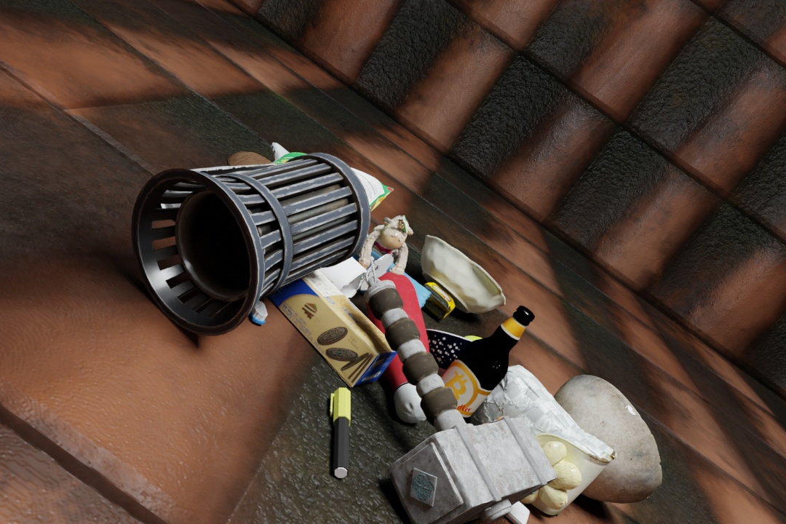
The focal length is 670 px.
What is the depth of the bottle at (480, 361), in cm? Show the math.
Edge pixels: (429, 343), (534, 316)
Actual size parallel to the image plane ~ 13.3 cm
Size in the image = sqrt((534 - 429)**2 + (343 - 316)**2) = 108 px
Depth = focal length * actual size / size in the image = 670 * 13.3 / 108 = 82.5 cm
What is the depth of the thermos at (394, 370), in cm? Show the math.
Edge pixels: (385, 272), (425, 420)
Actual size parallel to the image plane ~ 19.9 cm
Size in the image = sqrt((425 - 385)**2 + (420 - 272)**2) = 153 px
Depth = focal length * actual size / size in the image = 670 * 19.9 / 153 = 87.1 cm
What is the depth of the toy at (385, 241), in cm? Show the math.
Edge pixels: (401, 214), (389, 271)
Actual size parallel to the image plane ~ 8.8 cm
Size in the image = sqrt((401 - 389)**2 + (271 - 214)**2) = 58 px
Depth = focal length * actual size / size in the image = 670 * 8.8 / 58 = 101.7 cm
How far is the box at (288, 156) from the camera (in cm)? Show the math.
Edge pixels: (271, 151), (362, 180)
Actual size parallel to the image plane ~ 18.0 cm
Size in the image = sqrt((362 - 271)**2 + (180 - 151)**2) = 96 px
Depth = focal length * actual size / size in the image = 670 * 18.0 / 96 = 125.6 cm
